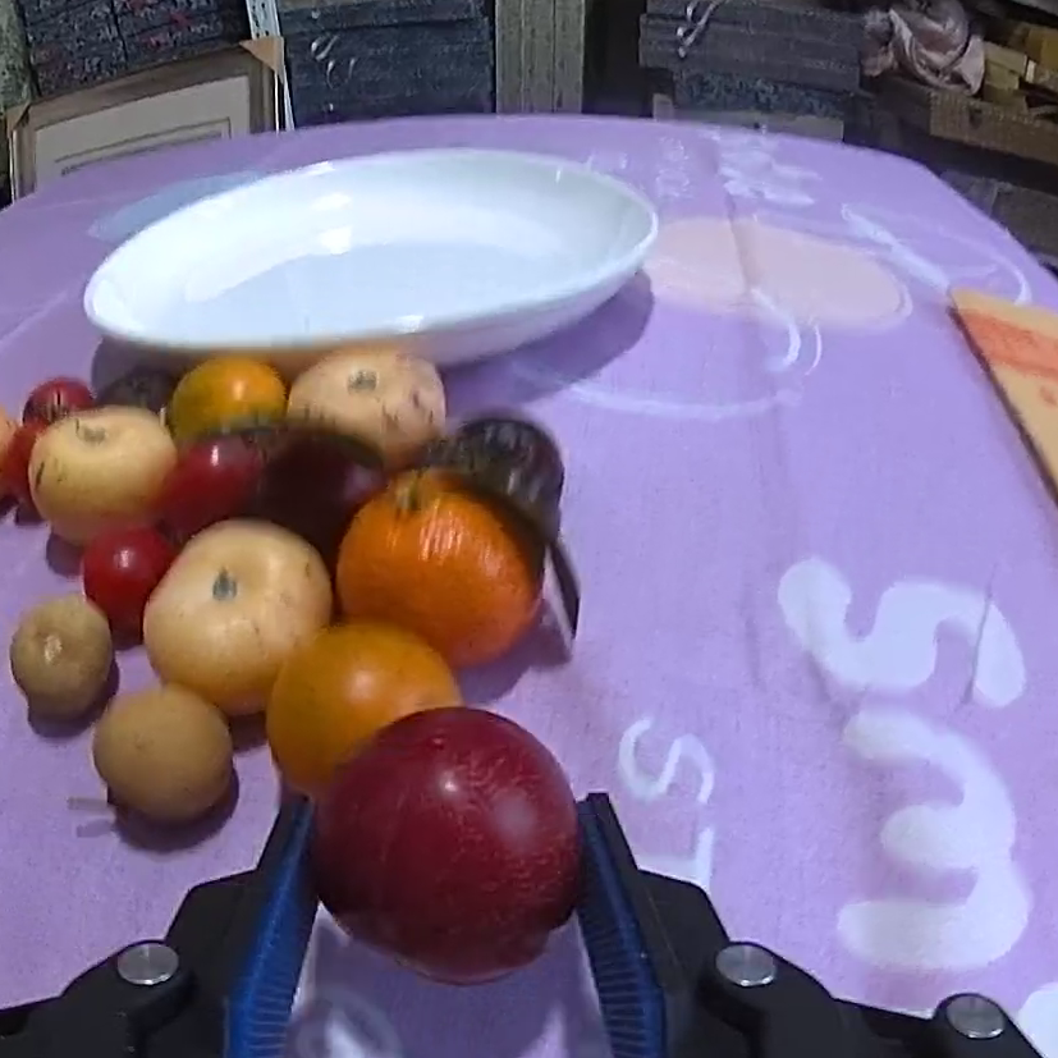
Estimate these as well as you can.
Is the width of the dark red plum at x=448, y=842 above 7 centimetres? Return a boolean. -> false
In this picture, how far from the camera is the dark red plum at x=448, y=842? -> 9.7 centimetres
